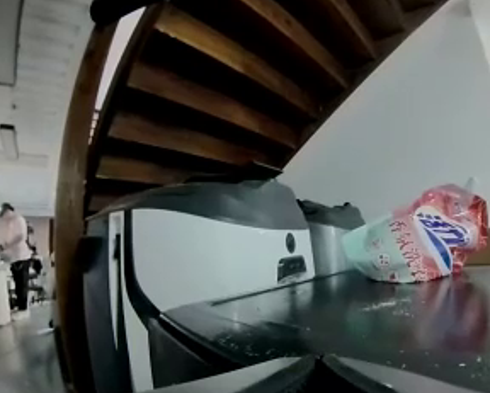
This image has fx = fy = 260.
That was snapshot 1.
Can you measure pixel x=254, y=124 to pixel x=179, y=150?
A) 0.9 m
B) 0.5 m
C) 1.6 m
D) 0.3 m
B
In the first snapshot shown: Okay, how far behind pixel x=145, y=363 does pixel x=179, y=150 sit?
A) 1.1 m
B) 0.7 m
A
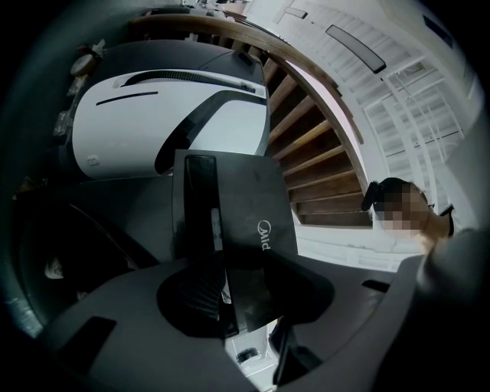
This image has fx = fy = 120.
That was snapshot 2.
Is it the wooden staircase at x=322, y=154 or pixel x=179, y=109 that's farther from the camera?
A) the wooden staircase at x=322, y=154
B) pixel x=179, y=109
A
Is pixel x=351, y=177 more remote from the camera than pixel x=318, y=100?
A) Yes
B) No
A
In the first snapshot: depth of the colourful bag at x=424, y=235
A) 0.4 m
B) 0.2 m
A
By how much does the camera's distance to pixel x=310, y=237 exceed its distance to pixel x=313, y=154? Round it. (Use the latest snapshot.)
0.6 m
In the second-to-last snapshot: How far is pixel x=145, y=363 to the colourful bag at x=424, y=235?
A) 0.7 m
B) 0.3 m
A
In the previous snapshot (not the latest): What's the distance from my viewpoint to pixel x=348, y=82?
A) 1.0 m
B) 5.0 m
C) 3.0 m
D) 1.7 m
D
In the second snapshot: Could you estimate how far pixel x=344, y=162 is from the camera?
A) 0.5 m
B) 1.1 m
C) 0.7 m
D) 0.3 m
B
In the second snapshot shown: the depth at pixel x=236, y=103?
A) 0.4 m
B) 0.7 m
A
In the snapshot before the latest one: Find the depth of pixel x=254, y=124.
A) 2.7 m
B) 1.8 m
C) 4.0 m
B
